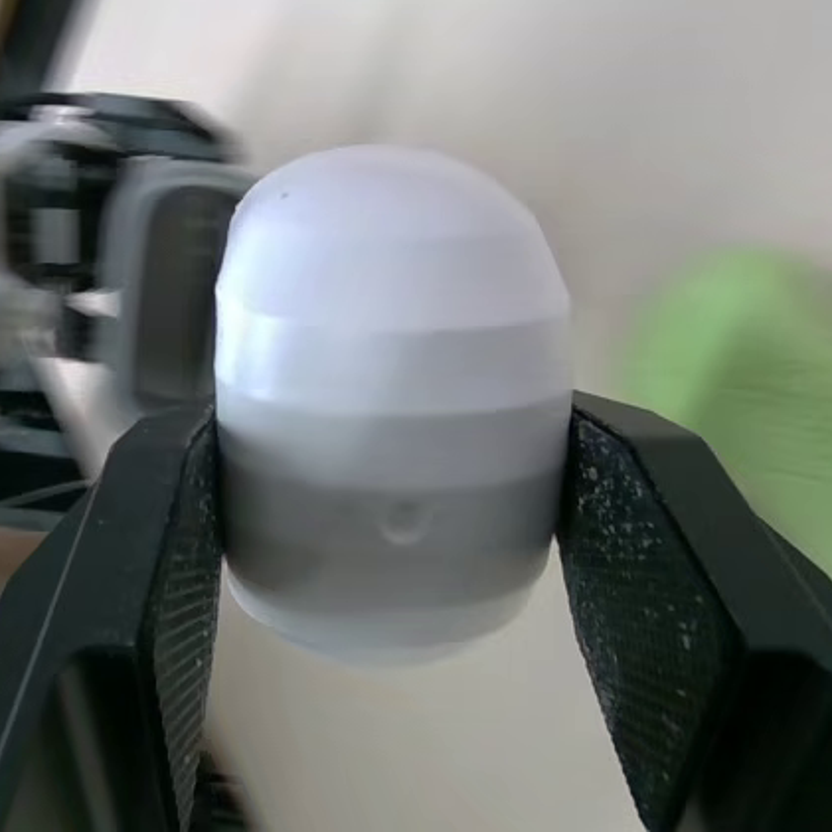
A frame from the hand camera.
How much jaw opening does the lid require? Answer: Approximately 4.0 cm.
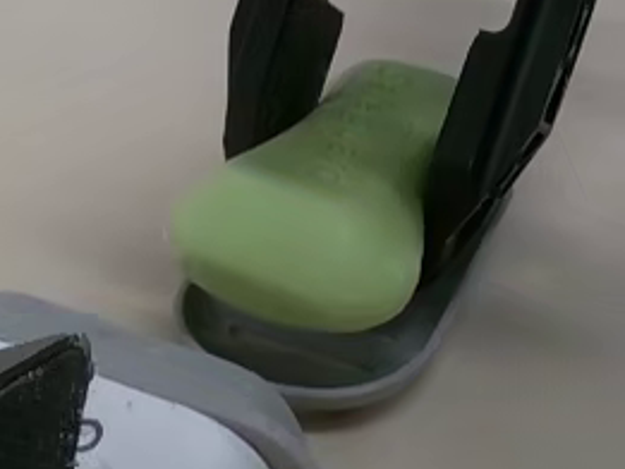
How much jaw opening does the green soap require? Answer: Approximately 3.8 cm.
